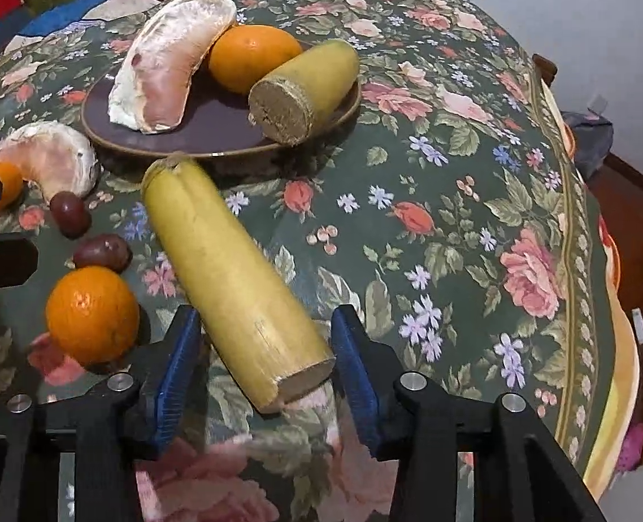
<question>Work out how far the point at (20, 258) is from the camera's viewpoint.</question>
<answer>I'd estimate 0.082 meters.</answer>
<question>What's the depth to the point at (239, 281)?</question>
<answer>0.112 meters.</answer>
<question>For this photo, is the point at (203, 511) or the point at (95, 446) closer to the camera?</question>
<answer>The point at (95, 446).</answer>
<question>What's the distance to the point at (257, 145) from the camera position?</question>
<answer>That's 0.167 meters.</answer>
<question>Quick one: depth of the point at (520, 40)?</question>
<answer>It's roughly 1.051 meters from the lens.</answer>
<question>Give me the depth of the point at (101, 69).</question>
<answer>0.223 meters or so.</answer>
